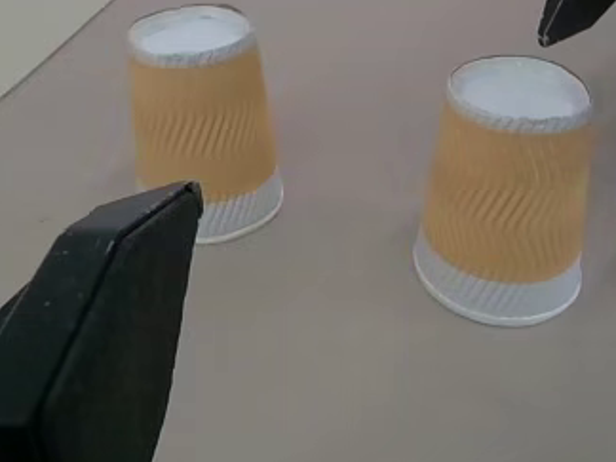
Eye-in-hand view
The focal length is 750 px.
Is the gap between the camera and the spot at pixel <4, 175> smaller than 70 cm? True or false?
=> True
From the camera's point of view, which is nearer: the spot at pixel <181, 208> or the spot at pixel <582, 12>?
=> spot at pixel <181, 208>
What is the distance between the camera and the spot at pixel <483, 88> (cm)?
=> 26.1
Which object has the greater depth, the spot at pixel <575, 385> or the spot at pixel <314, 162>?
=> spot at pixel <314, 162>
